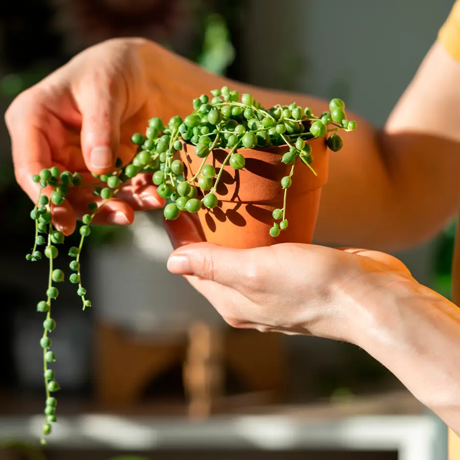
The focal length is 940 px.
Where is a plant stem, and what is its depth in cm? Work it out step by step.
Position in the image: (47, 317)
Edge pixels: (43, 443), (50, 222)
Size in the image = sqrt((50 - 43)^2 + (443 - 222)^2) = 221 px
Physical size ≈ 12.8 cm
Distance from the camera = focal length * physical size / size in the image = 940 * 12.8 / 221 = 54.4 cm
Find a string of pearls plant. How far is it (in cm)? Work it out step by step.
Position in the image: (169, 181)
Edge pixels: (39, 303), (338, 99)
Size in the image = sqrt((338 - 39)^2 + (303 - 99)^2) = 362 px
Physical size ≈ 20.4 cm
Distance from the camera = focal length * physical size / size in the image = 940 * 20.4 / 362 = 53.0 cm
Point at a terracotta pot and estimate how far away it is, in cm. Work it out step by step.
Position in the image: (261, 196)
Edge pixels: (199, 211), (323, 184)
Size in the image = sqrt((323 - 199)^2 + (211 - 184)^2) = 127 px
Physical size ≈ 7.2 cm
Distance from the camera = focal length * physical size / size in the image = 940 * 7.2 / 127 = 53.3 cm
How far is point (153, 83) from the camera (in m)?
0.644
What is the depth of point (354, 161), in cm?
72.1
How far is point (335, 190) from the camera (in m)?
0.710
